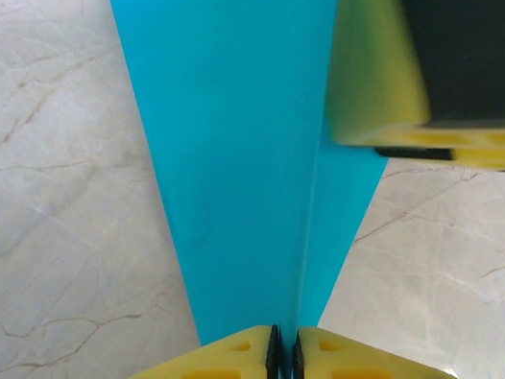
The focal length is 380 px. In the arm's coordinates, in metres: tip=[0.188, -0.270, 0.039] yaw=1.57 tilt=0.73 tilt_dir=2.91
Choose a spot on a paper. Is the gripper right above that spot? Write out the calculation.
Paper: pixel (240, 164)
Going straight down, the gripper lands at: (268, 337)
Offset right in the picture: about -0.010 m
Offset up in the picture: about 0.054 m
Picture right, in the arm's axes = (cos(yaw), sin(yaw)) = (cos(1.57), sin(1.57)) = (0.001, 1.000)
Picture up, in the arm's axes = (-sin(yaw), cos(yaw)) = (-1.000, 0.001)
Move = offset right * picture right + offset up * picture up = -0.010 * (0.001, 1.000) + 0.054 * (-1.000, 0.001) = (-0.054, -0.010) m
New position = tip + move = (0.188, -0.270) + (-0.054, -0.010) = (0.134, -0.280) m
Length of the move = sqrt((-0.054)^2 + (-0.010)^2) = 0.055 m
Lined up (within 0.02 m)? 0.055 >= 0.02, so no
